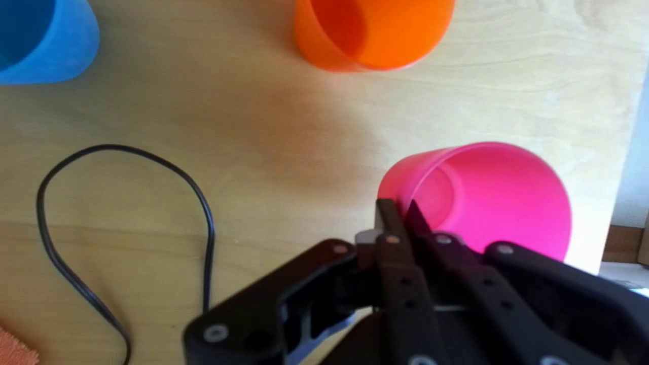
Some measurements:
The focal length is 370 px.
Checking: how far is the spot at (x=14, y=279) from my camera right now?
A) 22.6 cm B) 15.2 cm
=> A)
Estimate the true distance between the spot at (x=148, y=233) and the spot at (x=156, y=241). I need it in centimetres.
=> 0.7 cm.
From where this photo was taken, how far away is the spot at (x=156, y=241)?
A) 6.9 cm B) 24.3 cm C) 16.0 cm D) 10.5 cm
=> B)
